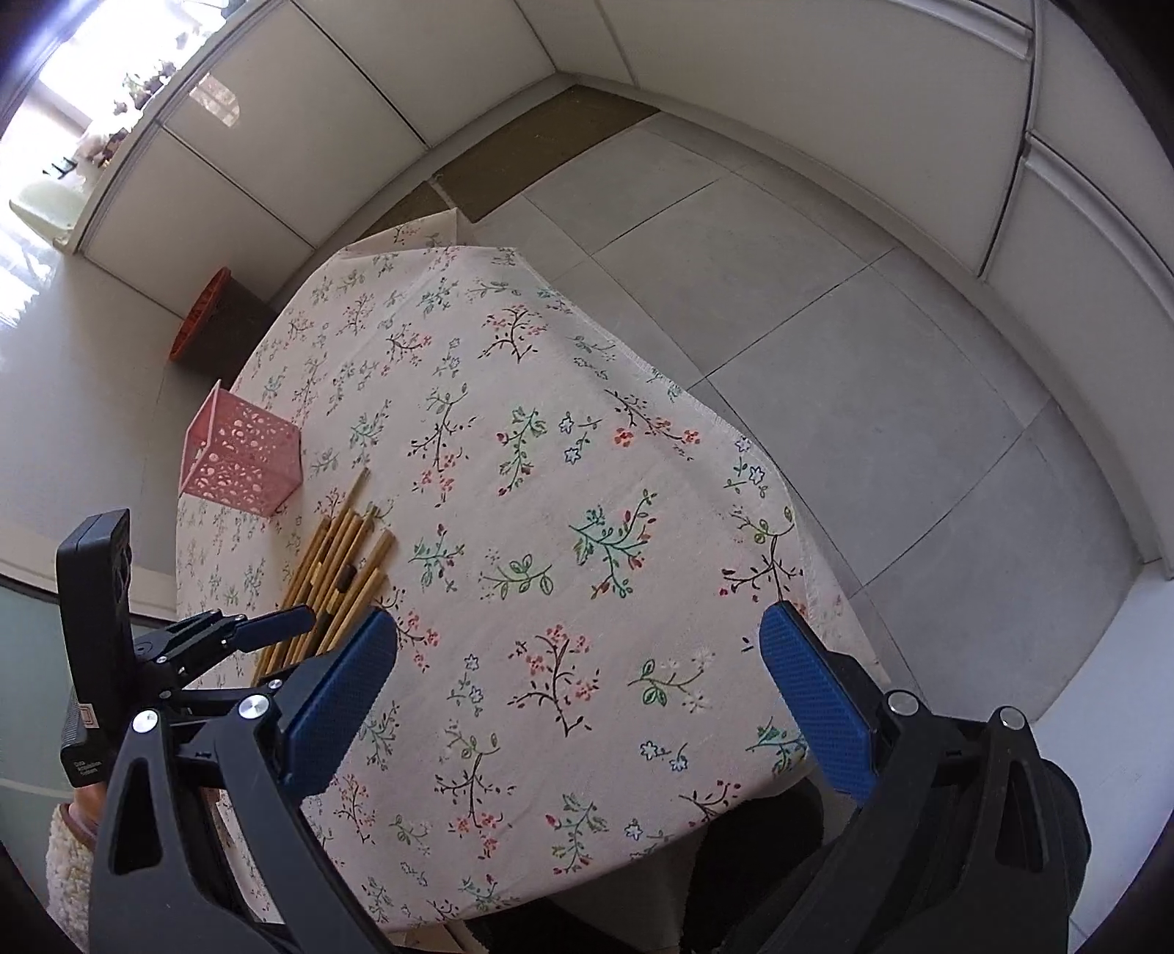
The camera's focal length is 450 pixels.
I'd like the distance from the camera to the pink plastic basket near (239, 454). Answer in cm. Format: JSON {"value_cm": 28.6}
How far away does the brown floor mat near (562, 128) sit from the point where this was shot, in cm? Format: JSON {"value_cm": 81.9}
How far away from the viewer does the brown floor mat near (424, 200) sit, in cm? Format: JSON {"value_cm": 93.2}
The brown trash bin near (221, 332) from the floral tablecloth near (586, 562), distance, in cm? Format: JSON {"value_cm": 102.0}
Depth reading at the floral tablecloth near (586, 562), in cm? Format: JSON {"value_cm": 22.2}
